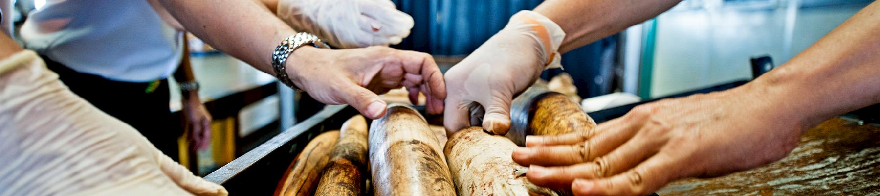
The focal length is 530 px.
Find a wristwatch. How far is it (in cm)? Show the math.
Pixel: (289, 49)
Edge pixels: (275, 77), (309, 34)
Apparent span = sqrt((309 - 275)^2 + (77 - 34)^2) = 55 px
Physical span: about 5.3 cm
Distance = focal length * physical span / apparent span = 530 * 5.3 / 55 = 51.1 cm
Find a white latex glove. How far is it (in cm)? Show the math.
Pixel: (500, 72)
Edge pixels: (446, 130), (551, 20)
Apparent span = sqrt((551 - 446)^2 + (130 - 20)^2) = 152 px
Physical span: about 16.5 cm
Distance = focal length * physical span / apparent span = 530 * 16.5 / 152 = 57.5 cm
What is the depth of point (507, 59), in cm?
57.4
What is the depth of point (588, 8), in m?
0.64
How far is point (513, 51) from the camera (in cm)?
58.2
